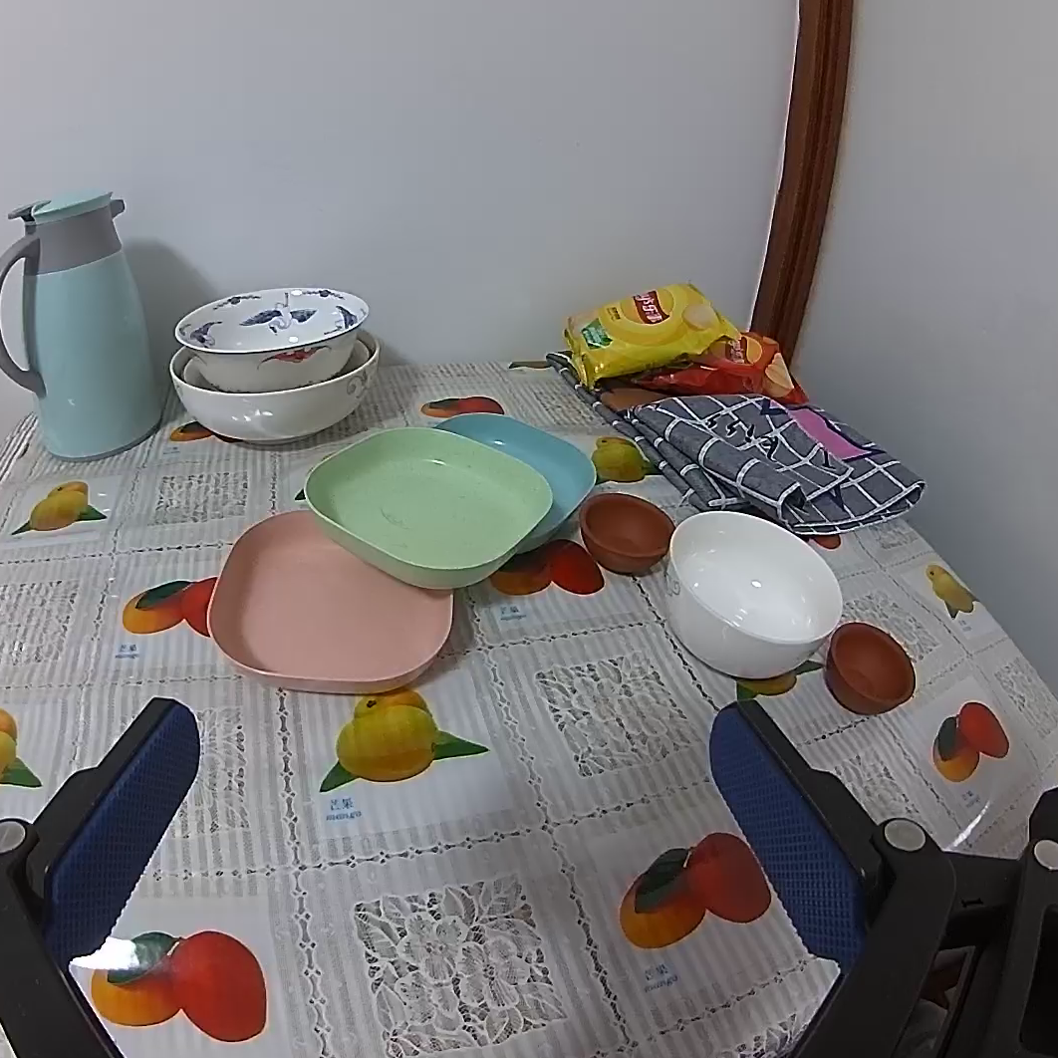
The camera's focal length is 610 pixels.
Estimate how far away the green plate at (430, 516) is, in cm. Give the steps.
Actual size ~ 14.0 cm
Opposite edges: (335, 453), (516, 551)
Size in the image = sqrt((516 - 335)**2 + (551 - 453)**2) = 206 px
Depth = focal length * actual size / size in the image = 610 * 14.0 / 206 = 41.5 cm
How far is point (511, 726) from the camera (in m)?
0.32
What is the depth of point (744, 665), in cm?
32.8
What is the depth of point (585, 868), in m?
0.26
